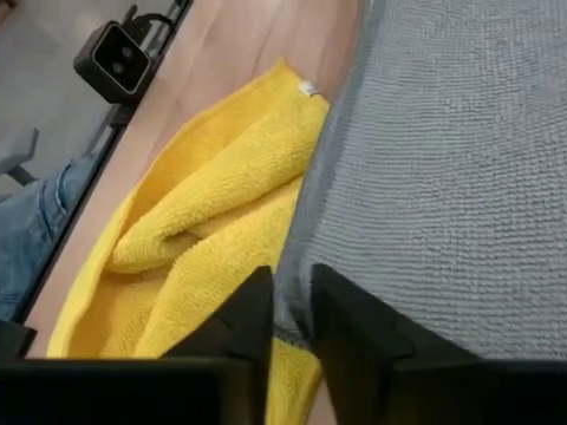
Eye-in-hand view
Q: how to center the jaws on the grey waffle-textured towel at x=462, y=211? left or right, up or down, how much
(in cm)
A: 5.1 centimeters to the right, 1.7 centimeters up
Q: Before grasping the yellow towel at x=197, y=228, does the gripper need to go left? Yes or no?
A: Yes
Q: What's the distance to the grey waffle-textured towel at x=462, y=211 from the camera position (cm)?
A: ~11.2 centimeters
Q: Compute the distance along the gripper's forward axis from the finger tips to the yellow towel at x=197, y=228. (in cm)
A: ~6.3 centimeters
